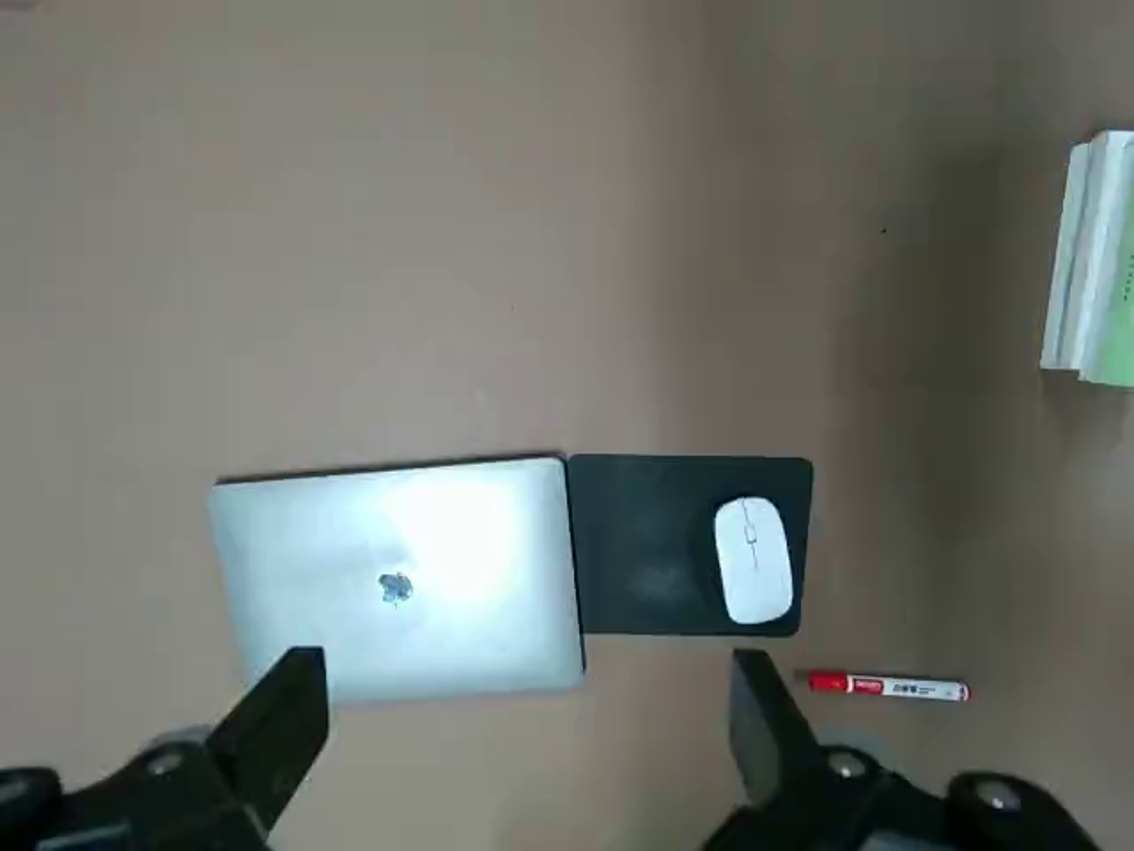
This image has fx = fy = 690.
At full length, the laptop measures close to 30.7 centimeters.
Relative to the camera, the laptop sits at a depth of 59.6 centimeters.
